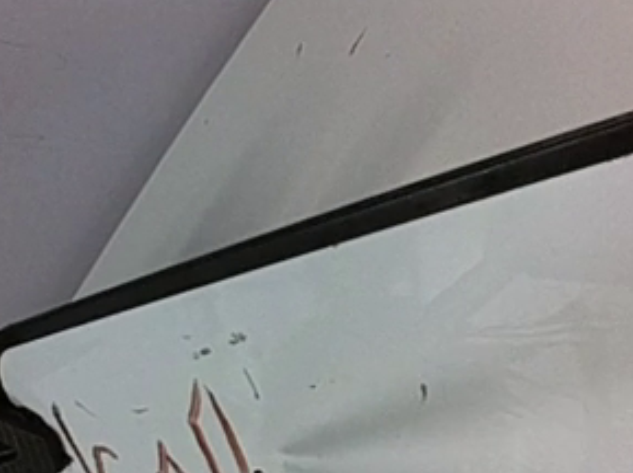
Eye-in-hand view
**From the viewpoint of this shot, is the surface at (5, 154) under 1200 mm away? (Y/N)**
Y

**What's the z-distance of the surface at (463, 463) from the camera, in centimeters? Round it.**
15 cm

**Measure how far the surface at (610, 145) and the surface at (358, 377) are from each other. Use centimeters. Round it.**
7 cm

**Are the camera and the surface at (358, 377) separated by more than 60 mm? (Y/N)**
Y

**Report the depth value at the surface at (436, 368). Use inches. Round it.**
6 in

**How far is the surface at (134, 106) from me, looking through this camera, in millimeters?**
640 mm

